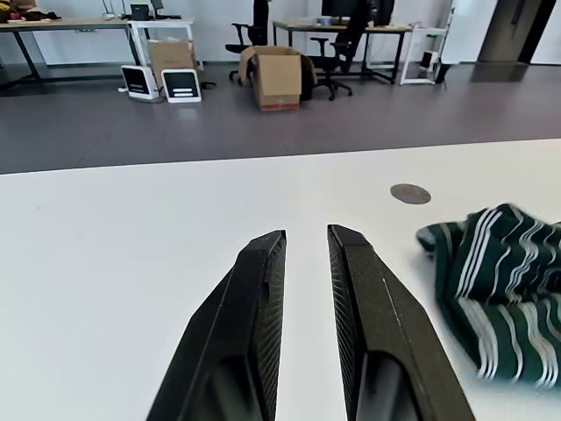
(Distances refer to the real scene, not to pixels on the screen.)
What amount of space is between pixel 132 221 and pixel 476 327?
33.8 centimetres

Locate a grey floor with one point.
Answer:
[456, 105]

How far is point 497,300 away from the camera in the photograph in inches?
8.44

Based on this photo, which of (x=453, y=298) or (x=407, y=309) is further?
(x=453, y=298)

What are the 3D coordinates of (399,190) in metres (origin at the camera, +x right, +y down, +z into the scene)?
(0.153, -0.049, 0.371)

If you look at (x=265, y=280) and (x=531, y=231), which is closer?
(x=265, y=280)

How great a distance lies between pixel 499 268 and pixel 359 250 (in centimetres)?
21.2

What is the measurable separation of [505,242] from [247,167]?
0.32 metres

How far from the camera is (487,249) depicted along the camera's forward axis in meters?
0.22

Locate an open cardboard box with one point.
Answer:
(278, 79)

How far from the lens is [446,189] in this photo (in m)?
0.38

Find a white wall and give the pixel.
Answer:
[220,19]

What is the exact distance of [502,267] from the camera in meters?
0.22

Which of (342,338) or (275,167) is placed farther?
(275,167)

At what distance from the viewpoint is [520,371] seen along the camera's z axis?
0.17 m

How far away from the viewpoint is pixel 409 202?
0.35 meters

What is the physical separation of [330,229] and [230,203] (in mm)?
253

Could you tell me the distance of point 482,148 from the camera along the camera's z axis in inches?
19.01

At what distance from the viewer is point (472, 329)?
196mm

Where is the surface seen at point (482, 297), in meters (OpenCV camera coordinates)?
(0.156, 0.058, 0.215)

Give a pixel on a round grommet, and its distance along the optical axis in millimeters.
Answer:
[411,194], 365 millimeters
